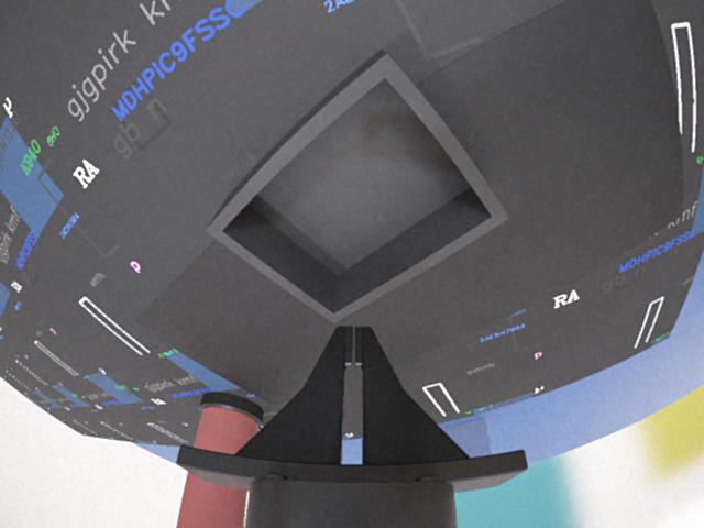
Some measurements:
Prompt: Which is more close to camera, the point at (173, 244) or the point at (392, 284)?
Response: point at (392, 284)

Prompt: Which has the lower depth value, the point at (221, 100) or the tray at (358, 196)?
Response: point at (221, 100)

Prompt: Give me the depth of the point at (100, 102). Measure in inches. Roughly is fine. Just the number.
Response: 6

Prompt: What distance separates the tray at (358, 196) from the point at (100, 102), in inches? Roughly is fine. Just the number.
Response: 7

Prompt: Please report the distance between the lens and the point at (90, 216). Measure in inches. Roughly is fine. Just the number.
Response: 8

